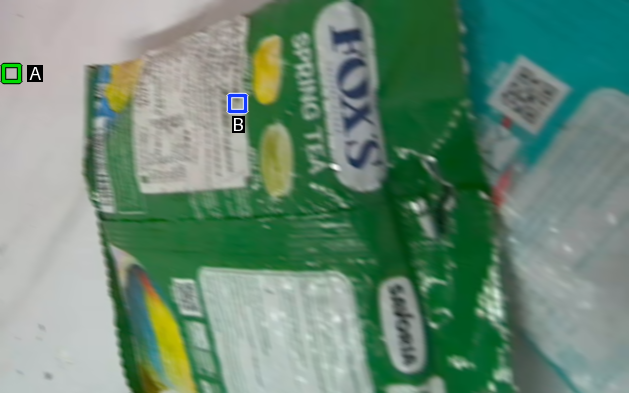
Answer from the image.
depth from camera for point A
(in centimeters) approx. 29.8 centimeters
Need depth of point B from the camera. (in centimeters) approx. 15.3 centimeters
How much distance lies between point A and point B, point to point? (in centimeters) approx. 21.6 centimeters
